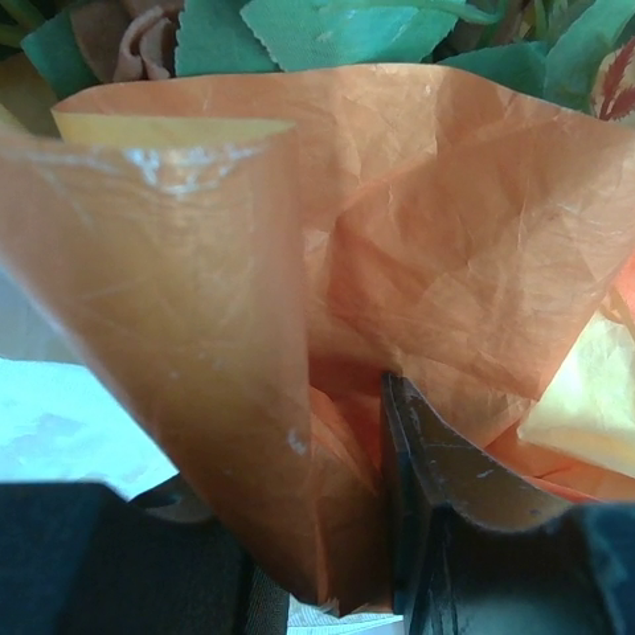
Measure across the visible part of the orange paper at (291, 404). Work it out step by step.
True span ≈ 8.1 cm
Opposite edges: (291, 74), (291, 590)
Span in the image = 590 - 74 = 516 px
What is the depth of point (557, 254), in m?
0.11
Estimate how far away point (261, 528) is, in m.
0.07
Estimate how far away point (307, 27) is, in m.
0.10
